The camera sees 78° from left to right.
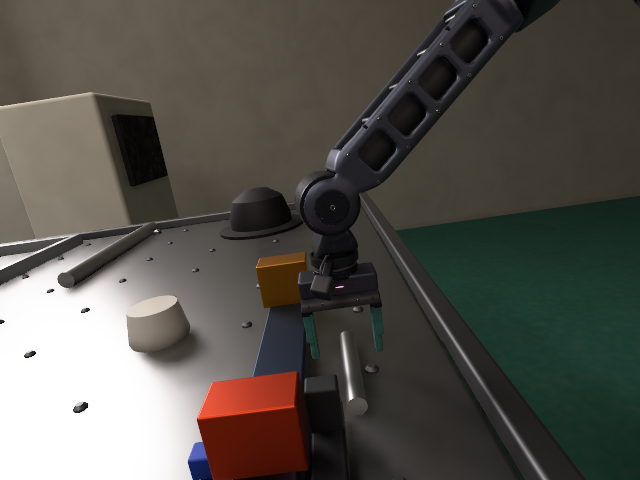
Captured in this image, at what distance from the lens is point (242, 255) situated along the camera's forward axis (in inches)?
52.68

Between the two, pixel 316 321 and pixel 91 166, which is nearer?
pixel 316 321

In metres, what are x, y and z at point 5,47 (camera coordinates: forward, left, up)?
(3.939, 3.112, 1.905)

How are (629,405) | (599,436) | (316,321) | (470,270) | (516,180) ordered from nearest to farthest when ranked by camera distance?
1. (316,321)
2. (599,436)
3. (629,405)
4. (470,270)
5. (516,180)

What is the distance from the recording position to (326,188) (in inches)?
19.71

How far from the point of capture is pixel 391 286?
91.8 cm

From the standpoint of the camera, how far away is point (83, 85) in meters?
4.041

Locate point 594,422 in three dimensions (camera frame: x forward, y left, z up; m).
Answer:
(1.531, -1.056, -0.702)

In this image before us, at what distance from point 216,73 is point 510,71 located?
2981 millimetres

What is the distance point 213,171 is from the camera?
4.288m

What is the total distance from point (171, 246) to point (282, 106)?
9.448 feet

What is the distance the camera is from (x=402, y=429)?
497mm

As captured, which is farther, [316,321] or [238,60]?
[238,60]

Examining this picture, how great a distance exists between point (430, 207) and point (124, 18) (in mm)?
3651

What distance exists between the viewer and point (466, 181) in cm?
434.3

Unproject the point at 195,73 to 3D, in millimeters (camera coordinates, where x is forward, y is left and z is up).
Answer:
(4020, 1257, 1682)

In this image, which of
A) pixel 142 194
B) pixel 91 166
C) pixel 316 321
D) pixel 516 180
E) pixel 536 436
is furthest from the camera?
pixel 516 180

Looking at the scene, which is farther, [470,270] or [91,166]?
[470,270]

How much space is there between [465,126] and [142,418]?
4273 millimetres

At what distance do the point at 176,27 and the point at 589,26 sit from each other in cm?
407.3

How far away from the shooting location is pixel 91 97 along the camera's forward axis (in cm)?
219.7

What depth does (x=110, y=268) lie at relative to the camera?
1.423m

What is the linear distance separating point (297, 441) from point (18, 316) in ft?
3.465
